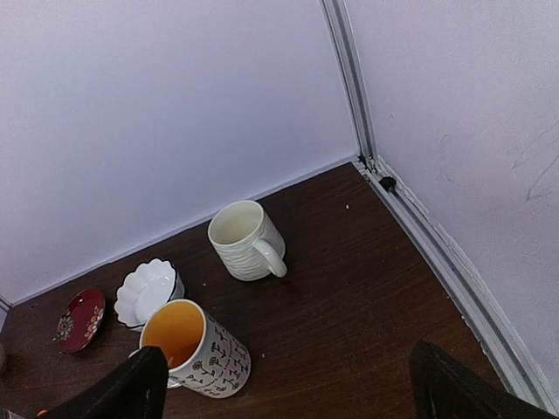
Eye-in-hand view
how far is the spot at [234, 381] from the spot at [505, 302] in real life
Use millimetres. roughly 351 millimetres
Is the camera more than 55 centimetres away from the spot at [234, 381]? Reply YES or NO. NO
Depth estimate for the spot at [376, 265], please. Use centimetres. roughly 39.8 centimetres
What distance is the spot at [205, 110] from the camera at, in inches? roughly 19.7 inches
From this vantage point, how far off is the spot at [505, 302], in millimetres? roughly 292 millimetres
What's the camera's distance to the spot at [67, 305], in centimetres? roughly 51.0 centimetres
